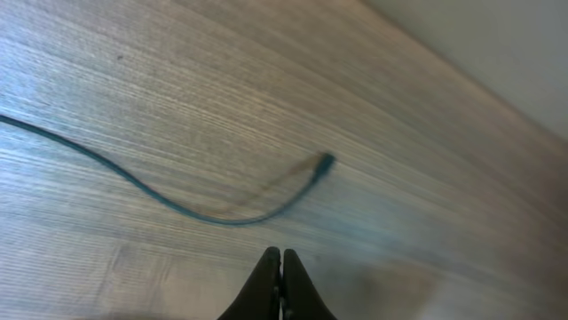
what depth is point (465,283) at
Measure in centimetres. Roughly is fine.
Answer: 33
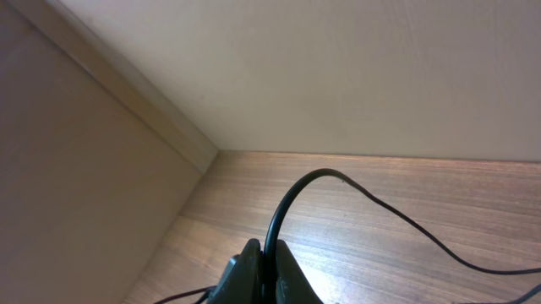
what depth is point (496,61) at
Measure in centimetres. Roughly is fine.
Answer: 35
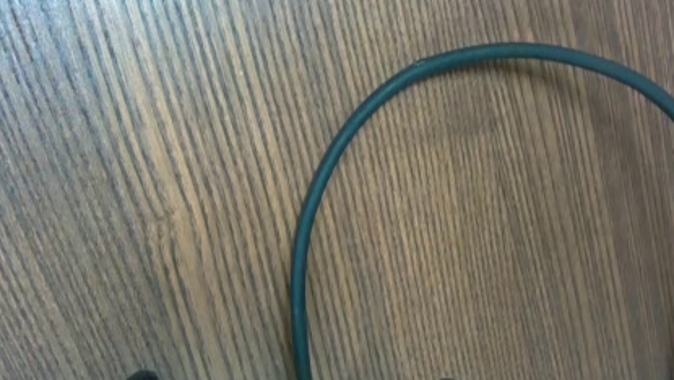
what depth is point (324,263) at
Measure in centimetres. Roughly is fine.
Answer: 14
